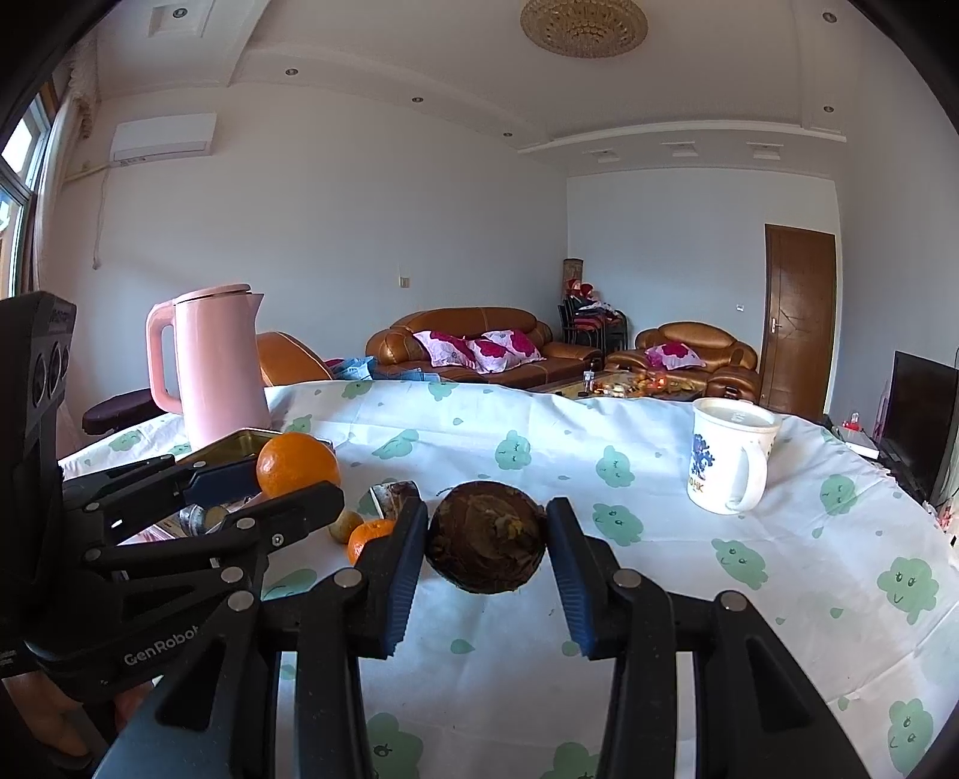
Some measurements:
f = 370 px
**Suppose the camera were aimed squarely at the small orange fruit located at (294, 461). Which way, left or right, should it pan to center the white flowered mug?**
right

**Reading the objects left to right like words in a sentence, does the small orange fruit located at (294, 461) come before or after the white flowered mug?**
before

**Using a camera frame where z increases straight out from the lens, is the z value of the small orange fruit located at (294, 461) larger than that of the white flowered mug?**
no

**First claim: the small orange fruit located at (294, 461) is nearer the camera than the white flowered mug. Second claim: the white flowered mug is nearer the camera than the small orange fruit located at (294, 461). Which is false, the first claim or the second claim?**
the second claim

